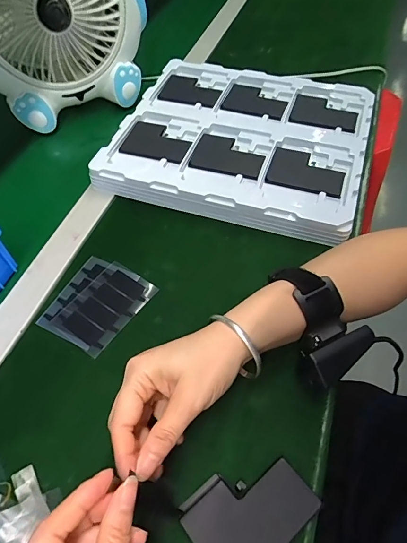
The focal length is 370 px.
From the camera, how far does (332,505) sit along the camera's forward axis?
0.42 m

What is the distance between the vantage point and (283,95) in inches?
22.22

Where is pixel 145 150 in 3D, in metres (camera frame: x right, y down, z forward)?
(-0.077, -0.159, 0.489)

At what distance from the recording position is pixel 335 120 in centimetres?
52.4

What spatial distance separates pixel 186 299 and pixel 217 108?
0.30 meters

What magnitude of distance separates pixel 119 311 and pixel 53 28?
37.2 cm

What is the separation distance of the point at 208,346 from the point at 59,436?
15.7 cm

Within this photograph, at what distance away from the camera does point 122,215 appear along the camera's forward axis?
46.5 centimetres

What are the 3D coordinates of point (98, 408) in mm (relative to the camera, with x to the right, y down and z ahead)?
(-91, 119, 323)

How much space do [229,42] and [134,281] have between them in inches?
33.12

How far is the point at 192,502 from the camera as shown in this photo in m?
0.28

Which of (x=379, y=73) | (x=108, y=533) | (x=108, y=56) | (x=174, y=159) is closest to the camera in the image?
(x=108, y=533)

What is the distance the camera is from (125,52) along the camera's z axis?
55.4 cm

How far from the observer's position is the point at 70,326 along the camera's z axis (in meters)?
0.37

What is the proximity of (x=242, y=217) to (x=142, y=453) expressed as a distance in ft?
0.90

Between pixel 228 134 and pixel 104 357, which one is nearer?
pixel 104 357

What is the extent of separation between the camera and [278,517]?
0.891 ft

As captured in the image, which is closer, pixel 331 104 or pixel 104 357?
pixel 104 357

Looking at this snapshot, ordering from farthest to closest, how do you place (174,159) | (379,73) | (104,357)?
(379,73)
(174,159)
(104,357)

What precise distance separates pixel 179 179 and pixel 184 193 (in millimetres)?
23

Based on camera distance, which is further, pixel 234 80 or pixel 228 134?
pixel 234 80

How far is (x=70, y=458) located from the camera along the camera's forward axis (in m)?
0.30

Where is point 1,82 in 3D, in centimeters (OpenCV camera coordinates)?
(-27.5, -25.7, 50.4)
